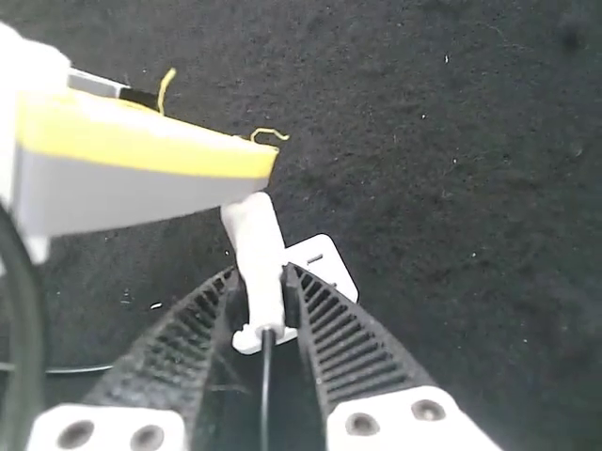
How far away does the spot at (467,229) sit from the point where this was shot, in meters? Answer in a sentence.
Seen from the camera, the spot at (467,229) lies at a depth of 0.18 meters.
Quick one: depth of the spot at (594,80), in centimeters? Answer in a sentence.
Seen from the camera, the spot at (594,80) lies at a depth of 22 centimeters.
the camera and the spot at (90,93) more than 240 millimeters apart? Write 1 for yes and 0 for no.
0
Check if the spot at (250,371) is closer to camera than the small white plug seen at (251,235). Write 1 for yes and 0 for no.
0
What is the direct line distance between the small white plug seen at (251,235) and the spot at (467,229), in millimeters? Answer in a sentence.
The distance of the small white plug seen at (251,235) from the spot at (467,229) is about 107 millimeters.
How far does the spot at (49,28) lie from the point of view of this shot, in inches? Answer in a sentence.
The distance from the camera to the spot at (49,28) is 10 inches.
